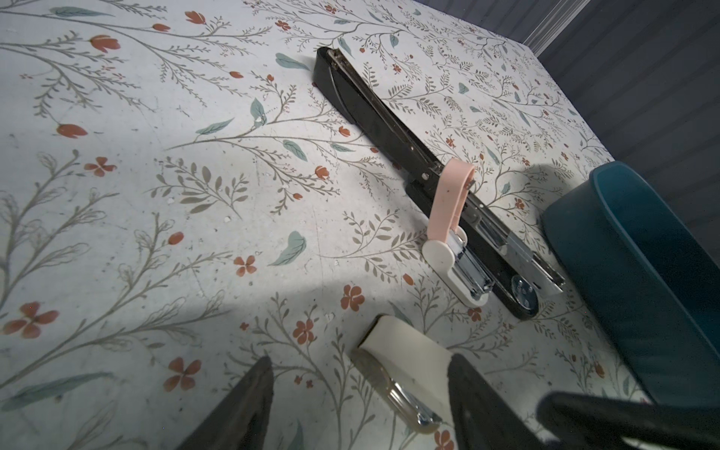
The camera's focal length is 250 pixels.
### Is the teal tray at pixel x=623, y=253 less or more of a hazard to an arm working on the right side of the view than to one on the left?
More

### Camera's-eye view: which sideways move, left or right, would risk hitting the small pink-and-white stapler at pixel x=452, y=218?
Right

